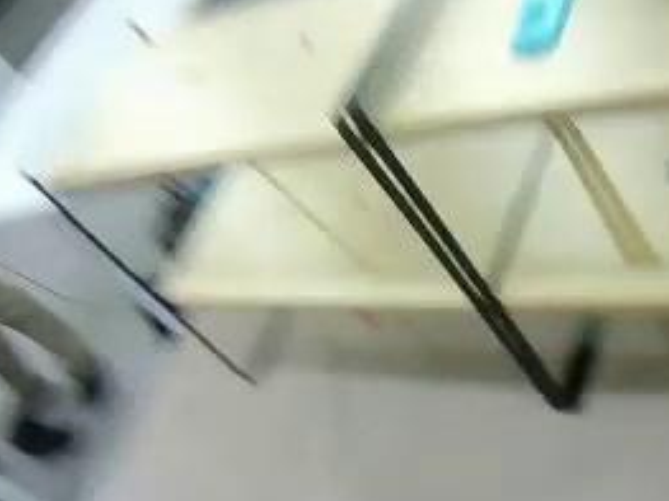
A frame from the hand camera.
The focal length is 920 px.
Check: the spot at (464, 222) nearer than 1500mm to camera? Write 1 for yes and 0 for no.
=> 1
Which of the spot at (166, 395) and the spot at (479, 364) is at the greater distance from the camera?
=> spot at (166, 395)
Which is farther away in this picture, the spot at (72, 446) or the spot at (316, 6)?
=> spot at (72, 446)
